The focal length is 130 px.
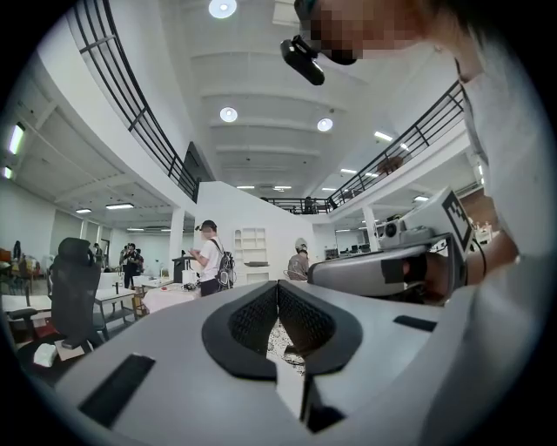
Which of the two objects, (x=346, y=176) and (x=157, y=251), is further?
(x=346, y=176)

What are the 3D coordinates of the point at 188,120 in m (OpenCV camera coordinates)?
(-2.746, -3.078, 3.001)

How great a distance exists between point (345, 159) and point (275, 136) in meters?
3.98

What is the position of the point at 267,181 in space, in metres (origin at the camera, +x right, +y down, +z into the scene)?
(-0.628, -2.462, 8.135)

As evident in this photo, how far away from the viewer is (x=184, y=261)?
232.2cm

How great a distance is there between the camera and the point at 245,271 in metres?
3.49

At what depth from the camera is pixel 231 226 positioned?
3.95 metres

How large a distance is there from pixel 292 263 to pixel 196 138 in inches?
197.24

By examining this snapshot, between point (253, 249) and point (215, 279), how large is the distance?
2508mm

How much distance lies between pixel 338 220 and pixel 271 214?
4177mm

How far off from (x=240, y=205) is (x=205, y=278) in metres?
3.13

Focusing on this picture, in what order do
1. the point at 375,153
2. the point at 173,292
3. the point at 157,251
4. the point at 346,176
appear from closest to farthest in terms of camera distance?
the point at 173,292, the point at 157,251, the point at 375,153, the point at 346,176

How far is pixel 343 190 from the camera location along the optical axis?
6.14m

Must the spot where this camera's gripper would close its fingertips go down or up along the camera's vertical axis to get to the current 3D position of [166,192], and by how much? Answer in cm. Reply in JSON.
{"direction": "up", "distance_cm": 66.3}

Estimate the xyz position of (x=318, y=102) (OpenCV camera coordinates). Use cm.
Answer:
(152.2, -433.6, 373.8)

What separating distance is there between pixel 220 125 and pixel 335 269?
6270 mm

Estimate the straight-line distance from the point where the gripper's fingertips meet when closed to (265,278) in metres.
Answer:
3.89

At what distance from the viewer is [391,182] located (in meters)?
3.15

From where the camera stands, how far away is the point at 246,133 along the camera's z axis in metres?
4.98

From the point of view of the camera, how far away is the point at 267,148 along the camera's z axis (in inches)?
227.90

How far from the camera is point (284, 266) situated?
3.88 meters

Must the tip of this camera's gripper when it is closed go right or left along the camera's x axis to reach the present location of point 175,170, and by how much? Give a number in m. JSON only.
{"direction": "left", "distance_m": 2.730}

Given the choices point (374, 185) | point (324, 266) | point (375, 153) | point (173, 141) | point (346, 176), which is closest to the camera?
point (324, 266)

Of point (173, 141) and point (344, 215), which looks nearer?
point (173, 141)

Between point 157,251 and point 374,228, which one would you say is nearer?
point 374,228

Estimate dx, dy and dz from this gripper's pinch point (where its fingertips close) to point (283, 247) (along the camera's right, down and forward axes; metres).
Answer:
(0.173, 0.814, 3.954)

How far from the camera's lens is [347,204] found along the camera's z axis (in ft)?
16.72
